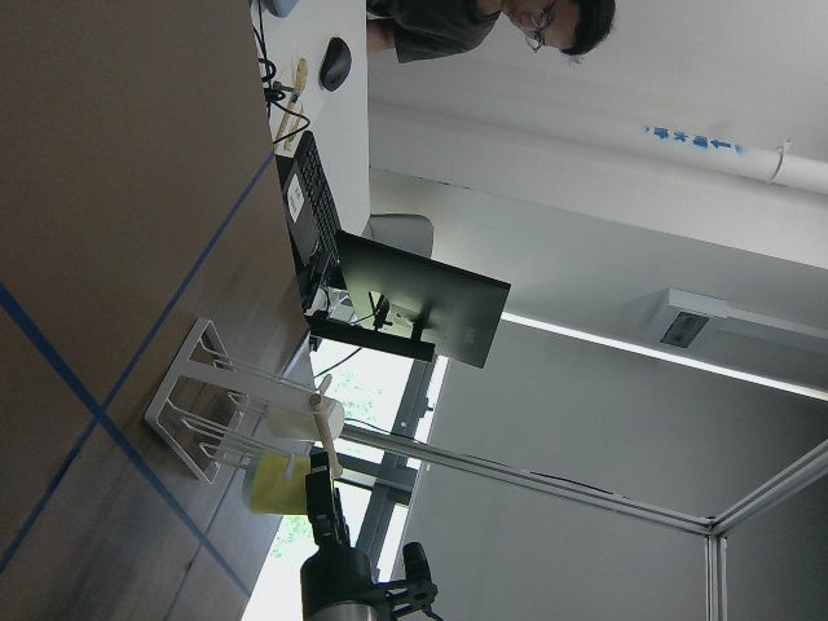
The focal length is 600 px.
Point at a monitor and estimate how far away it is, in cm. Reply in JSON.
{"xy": [423, 307], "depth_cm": 118.1}
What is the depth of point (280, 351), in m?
1.001
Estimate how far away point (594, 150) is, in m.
2.495
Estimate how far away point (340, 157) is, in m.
1.406
